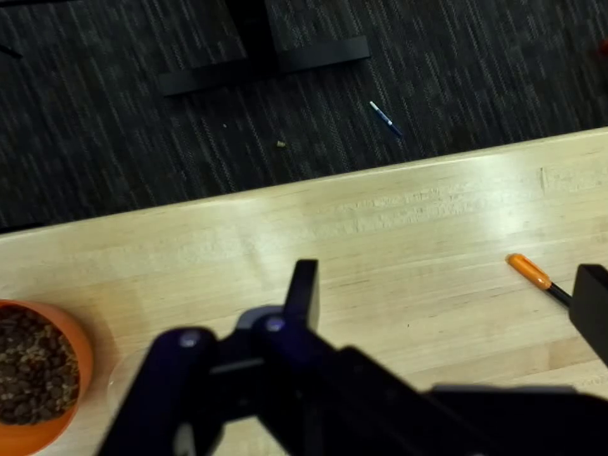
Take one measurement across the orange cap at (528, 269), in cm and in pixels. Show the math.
Real size ≈ 4.5 cm
Opposite edges: (509, 254), (550, 287)
Apparent size = √((550 − 509)² + (287 − 254)²) = 53 px
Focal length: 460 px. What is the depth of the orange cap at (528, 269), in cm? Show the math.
Depth = focal length × real size ÷ apparent size = 460 × 4.5 ÷ 53 = 39.1 cm
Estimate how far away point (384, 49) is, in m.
1.365
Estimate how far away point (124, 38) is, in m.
1.306
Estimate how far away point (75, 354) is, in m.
0.337
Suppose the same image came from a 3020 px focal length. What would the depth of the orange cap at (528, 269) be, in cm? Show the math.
Depth = focal length × real size ÷ apparent size = 3020 × 4.5 ÷ 53 = 256.4 cm
